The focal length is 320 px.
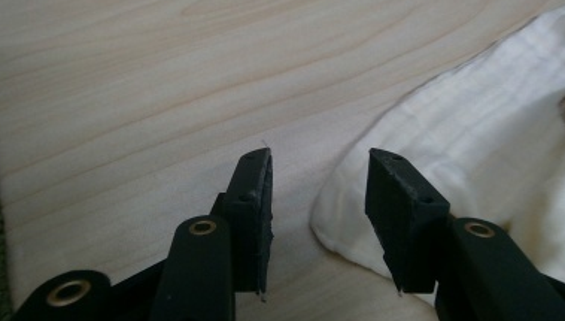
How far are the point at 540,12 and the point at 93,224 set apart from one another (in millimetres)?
230

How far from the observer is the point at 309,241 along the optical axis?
0.115 metres

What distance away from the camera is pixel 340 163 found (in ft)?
0.418

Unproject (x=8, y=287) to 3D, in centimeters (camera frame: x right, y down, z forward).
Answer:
(-8.8, 4.1, 10.7)

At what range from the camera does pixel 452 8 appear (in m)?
0.163

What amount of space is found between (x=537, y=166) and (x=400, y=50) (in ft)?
0.251

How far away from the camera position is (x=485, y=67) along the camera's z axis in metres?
0.147

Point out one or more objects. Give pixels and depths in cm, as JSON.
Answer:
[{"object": "cloth", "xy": [459, 142], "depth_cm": 13.1}]

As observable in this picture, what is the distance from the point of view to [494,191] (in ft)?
0.403

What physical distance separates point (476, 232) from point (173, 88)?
4.86 inches

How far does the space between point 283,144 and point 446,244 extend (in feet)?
0.248

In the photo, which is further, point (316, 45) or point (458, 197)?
point (316, 45)

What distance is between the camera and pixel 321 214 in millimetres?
119

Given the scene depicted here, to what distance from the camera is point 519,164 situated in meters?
0.128

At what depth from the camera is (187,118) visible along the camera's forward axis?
0.442 ft

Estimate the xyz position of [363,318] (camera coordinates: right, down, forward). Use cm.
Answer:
(2.6, 5.2, 10.6)

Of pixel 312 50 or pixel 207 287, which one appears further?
pixel 312 50

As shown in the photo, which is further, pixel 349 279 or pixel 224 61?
pixel 224 61
